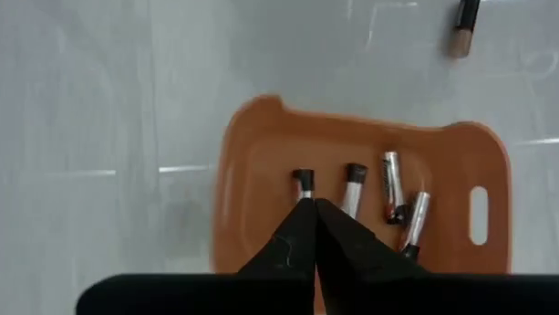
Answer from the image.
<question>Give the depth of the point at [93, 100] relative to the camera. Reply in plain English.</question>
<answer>Estimated at 0.196 m.</answer>
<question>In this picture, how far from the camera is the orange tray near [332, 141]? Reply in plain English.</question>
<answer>Around 0.204 m.</answer>
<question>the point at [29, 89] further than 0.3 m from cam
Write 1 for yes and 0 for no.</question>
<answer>0</answer>
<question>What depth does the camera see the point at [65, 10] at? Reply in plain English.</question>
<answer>I'd estimate 0.199 m.</answer>
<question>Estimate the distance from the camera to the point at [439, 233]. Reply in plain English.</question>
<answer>I'd estimate 0.193 m.</answer>
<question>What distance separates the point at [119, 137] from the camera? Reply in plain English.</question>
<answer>I'd say 0.195 m.</answer>
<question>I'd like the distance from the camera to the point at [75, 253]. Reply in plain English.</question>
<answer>Looks like 0.185 m.</answer>
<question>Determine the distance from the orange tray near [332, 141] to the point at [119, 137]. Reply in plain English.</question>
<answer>Somewhere around 0.141 m.</answer>
